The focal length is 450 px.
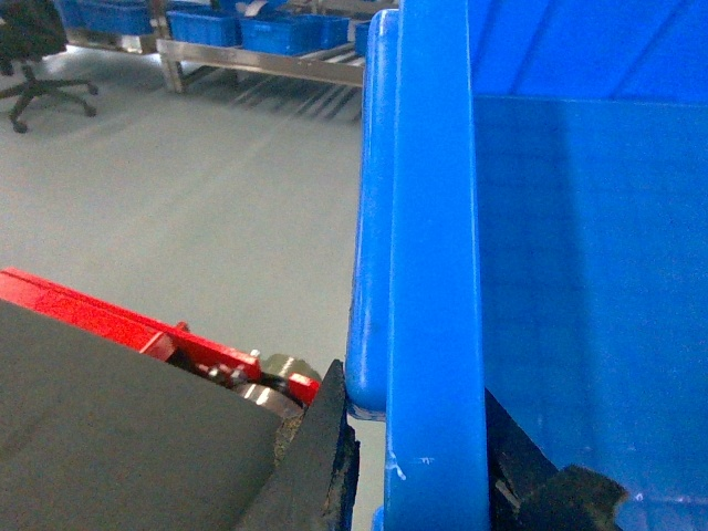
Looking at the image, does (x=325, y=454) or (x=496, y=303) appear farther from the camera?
(x=496, y=303)

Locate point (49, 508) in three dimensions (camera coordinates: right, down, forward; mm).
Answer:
(-217, 161, 306)

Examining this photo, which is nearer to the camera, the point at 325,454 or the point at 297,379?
the point at 325,454

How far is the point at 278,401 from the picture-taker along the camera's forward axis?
0.419 meters

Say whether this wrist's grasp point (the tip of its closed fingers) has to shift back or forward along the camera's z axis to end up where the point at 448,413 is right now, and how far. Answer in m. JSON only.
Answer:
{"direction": "back", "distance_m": 0.032}

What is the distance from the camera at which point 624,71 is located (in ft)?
0.868

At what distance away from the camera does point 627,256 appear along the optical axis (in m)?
0.249

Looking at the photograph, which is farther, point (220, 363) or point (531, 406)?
point (220, 363)

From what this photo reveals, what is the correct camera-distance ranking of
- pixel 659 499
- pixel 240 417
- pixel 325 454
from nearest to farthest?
pixel 325 454, pixel 659 499, pixel 240 417

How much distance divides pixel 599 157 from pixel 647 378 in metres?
0.132

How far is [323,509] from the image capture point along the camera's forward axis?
0.207 feet

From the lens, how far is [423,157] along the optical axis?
0.271 feet

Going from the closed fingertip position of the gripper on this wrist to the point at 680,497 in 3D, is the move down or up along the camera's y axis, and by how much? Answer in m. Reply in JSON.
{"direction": "down", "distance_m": 0.084}

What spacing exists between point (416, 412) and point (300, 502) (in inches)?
0.84

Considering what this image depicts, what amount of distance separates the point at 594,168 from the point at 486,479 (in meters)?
0.250

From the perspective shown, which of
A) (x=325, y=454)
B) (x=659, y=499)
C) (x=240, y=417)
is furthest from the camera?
(x=240, y=417)

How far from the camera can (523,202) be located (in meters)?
0.260

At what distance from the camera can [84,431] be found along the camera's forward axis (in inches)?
13.90

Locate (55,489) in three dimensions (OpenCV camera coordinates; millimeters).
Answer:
(-220, 154, 317)

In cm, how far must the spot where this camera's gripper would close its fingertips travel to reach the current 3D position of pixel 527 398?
14.8

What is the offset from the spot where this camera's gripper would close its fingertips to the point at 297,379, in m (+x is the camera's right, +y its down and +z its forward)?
(-0.073, 0.077, 0.323)

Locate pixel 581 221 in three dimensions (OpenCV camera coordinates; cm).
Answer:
(12.5, -3.1, 25.6)

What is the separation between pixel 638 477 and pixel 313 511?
211mm

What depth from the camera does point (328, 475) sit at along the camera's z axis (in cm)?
6.8

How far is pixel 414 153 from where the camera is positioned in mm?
83

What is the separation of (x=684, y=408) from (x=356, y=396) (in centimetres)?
22.3
